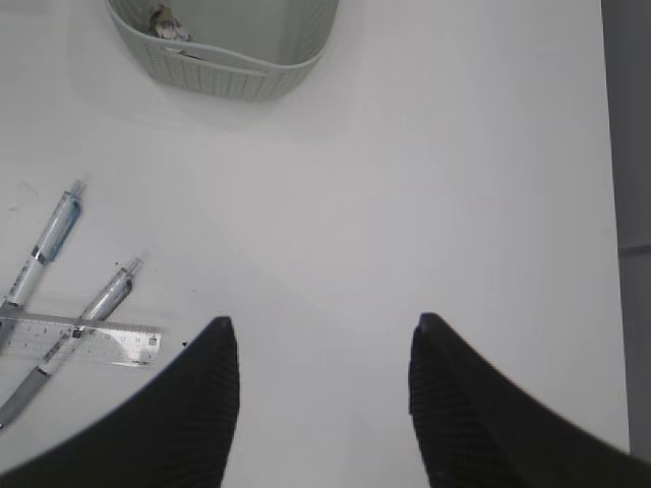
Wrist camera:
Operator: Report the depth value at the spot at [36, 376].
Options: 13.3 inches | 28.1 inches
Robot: 13.3 inches
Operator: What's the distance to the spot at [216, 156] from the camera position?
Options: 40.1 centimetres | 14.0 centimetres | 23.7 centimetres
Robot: 40.1 centimetres
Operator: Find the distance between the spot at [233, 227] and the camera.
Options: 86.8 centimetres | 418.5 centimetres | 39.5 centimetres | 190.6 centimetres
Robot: 39.5 centimetres
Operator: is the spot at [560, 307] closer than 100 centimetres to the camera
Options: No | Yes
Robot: Yes
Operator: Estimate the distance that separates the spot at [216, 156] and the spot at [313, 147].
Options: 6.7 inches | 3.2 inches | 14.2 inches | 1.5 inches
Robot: 3.2 inches
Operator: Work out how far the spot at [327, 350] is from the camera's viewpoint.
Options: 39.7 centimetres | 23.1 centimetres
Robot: 39.7 centimetres
